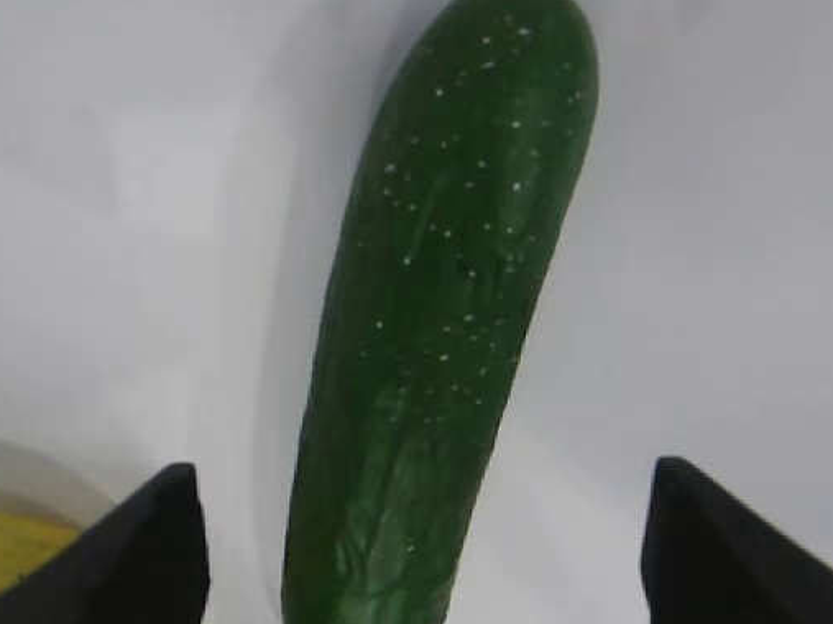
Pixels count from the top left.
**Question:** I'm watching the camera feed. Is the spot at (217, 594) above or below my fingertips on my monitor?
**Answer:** below

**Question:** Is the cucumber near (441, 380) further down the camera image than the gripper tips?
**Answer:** no

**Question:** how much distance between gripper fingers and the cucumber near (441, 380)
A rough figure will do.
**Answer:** 4 centimetres

